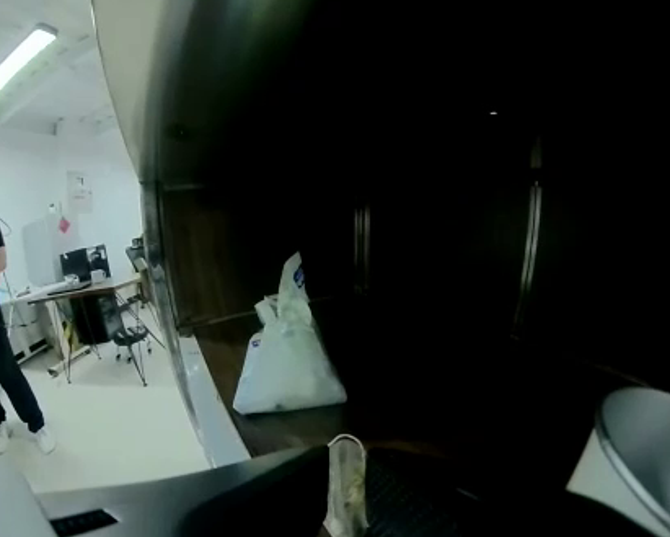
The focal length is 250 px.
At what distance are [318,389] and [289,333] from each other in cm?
4.5

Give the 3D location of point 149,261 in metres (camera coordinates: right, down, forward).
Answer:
(-0.275, -0.020, 0.327)

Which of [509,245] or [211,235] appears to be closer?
[509,245]

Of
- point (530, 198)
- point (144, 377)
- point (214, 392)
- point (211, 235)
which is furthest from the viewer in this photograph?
point (144, 377)

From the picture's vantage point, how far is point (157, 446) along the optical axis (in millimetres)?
847

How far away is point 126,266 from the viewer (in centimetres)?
311.0

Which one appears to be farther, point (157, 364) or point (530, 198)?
point (157, 364)

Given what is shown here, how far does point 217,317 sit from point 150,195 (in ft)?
0.713

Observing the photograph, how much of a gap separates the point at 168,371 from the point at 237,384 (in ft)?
5.910

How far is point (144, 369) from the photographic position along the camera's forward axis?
1.500 m

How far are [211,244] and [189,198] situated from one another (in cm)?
8.0

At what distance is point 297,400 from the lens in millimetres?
158

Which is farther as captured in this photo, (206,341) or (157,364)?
(157,364)

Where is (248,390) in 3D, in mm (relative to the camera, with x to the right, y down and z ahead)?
(-66, 89, 164)

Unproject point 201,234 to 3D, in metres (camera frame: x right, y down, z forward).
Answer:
(-0.215, -0.061, 0.383)

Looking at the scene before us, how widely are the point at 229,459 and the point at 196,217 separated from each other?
1.181ft

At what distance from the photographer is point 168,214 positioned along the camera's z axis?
0.353 metres

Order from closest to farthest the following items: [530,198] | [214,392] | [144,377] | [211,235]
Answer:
[214,392] → [530,198] → [211,235] → [144,377]

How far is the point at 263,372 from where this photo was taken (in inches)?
6.48

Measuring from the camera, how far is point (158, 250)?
0.344 metres

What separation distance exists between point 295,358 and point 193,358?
18.1 centimetres

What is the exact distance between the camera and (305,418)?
0.508ft

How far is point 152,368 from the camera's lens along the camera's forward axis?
1.527 metres
